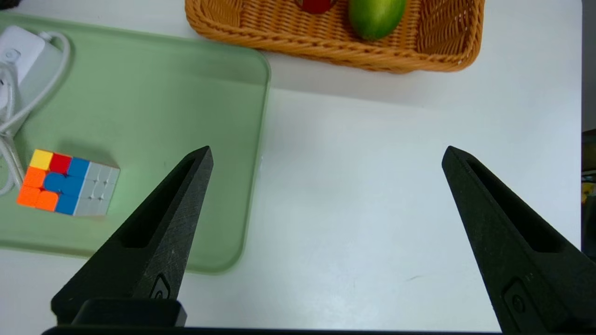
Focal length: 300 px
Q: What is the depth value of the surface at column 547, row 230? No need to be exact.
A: 8 cm
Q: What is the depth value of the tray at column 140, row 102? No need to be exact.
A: 36 cm
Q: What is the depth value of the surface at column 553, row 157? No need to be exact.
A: 38 cm
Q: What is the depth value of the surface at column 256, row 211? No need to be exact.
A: 35 cm
